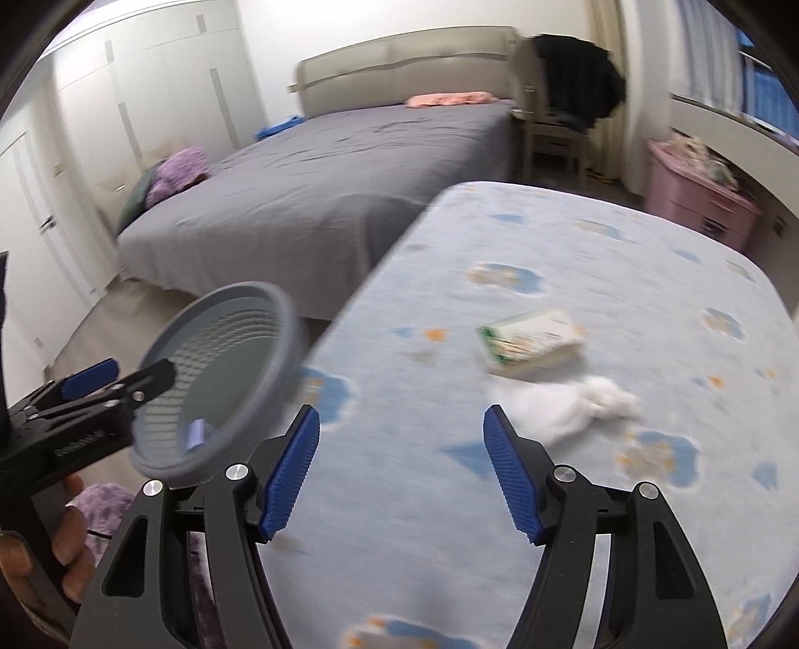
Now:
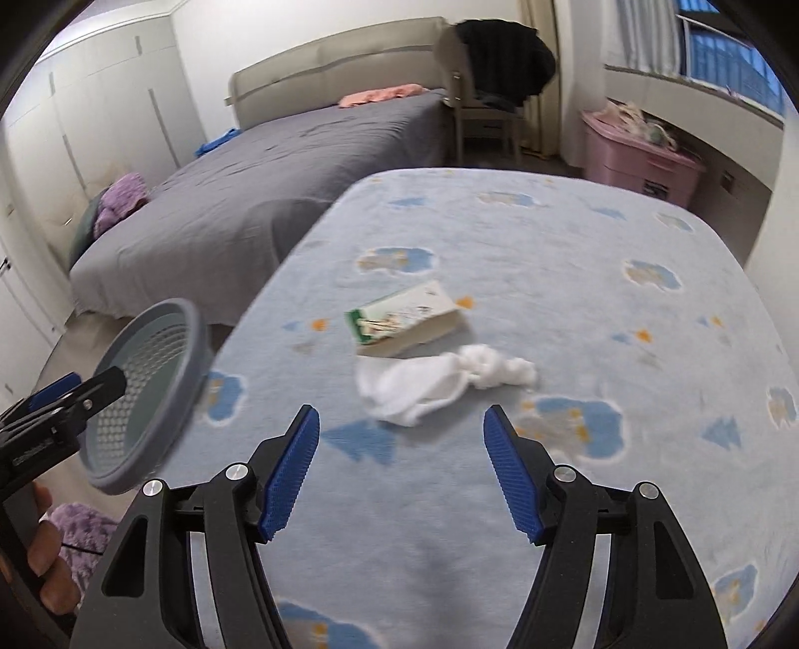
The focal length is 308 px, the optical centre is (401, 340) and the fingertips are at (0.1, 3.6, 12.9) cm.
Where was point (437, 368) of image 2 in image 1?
[567, 395]
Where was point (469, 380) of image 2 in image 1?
[594, 410]
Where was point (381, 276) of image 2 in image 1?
[495, 293]
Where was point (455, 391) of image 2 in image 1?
[576, 418]
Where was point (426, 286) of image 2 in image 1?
[554, 313]
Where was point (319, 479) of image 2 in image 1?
[442, 495]
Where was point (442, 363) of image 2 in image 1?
[571, 391]
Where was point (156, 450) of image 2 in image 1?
[241, 447]
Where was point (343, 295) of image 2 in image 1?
[458, 307]
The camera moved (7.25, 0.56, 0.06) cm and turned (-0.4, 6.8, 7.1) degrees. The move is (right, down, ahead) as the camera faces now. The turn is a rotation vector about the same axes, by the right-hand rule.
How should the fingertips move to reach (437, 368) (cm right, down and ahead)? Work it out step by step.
Same point in image 1: (567, 395)
Lens distortion: too large to triangulate
Estimated depth ~ 19.8 cm
Right of the camera = (x - centre x) * depth / focal length = (437 - 401) * 19.8 / 308 = 2.3 cm
Down from the camera = (y - centre y) * depth / focal length = (368 - 340) * 19.8 / 308 = 1.8 cm
Offset = (right, down, depth) - fingertips = (2.3, 1.8, 19.8) - (0.1, 3.6, 12.9) = (2.2, -1.8, 6.9) cm
Would closing now pinch that exact spot? no
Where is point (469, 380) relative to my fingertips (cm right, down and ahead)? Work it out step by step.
Same point in image 1: (594, 410)
Lens distortion: too large to triangulate
Estimated depth ~ 19.8 cm
Right of the camera = (x - centre x) * depth / focal length = (469 - 401) * 19.8 / 308 = 4.4 cm
Down from the camera = (y - centre y) * depth / focal length = (380 - 340) * 19.8 / 308 = 2.6 cm
Offset = (right, down, depth) - fingertips = (4.4, 2.6, 19.8) - (0.1, 3.6, 12.9) = (4.3, -1.0, 6.9) cm
Would closing now pinch that exact spot? no
